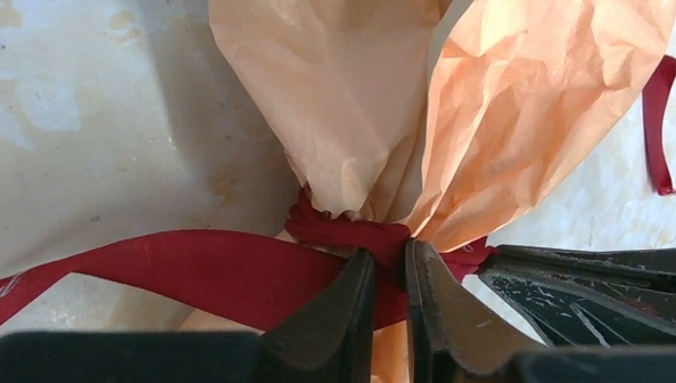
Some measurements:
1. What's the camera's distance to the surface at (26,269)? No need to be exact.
6 inches.
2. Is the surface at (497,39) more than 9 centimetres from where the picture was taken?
Yes.
